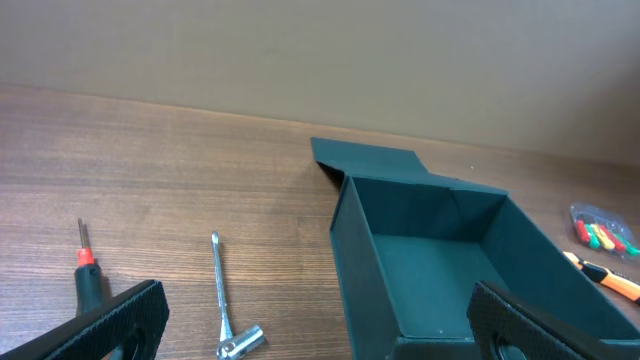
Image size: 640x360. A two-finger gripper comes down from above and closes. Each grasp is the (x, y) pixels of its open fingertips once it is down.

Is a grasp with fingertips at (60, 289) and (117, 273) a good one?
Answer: Yes

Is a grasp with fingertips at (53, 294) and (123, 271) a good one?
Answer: Yes

